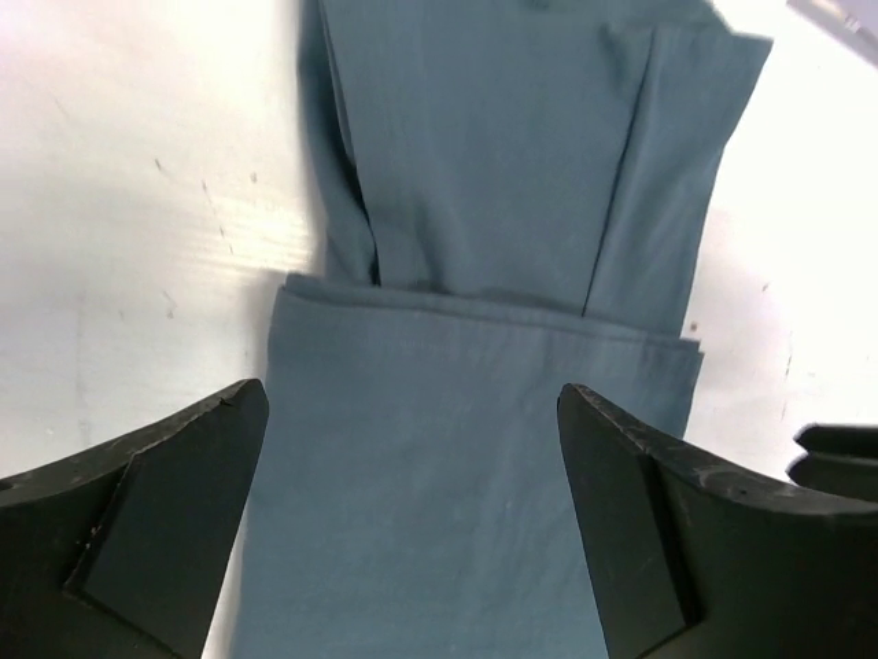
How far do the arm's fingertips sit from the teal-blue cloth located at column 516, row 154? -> approximately 6.8 inches
